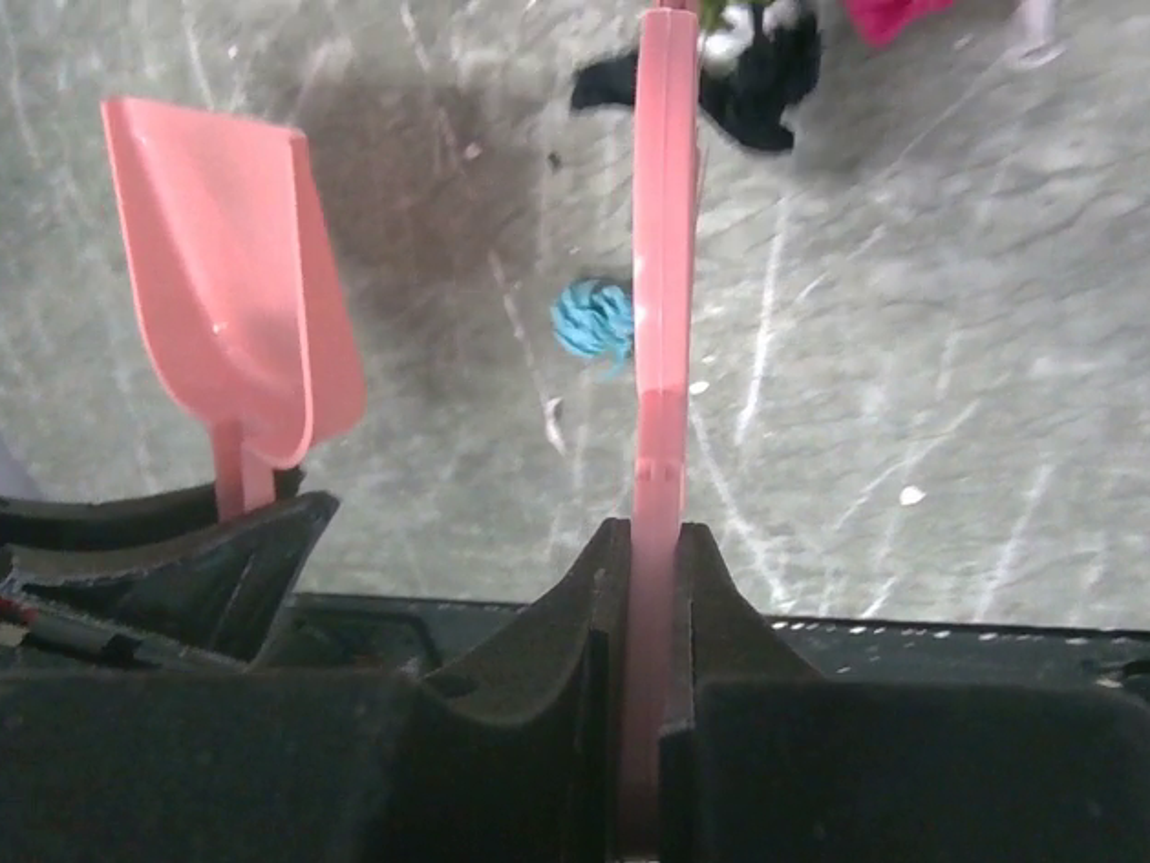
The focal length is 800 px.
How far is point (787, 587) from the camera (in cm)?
40.4
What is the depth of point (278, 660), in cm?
55.7
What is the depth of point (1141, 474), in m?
0.311
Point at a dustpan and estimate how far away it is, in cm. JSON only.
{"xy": [236, 284], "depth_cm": 34.0}
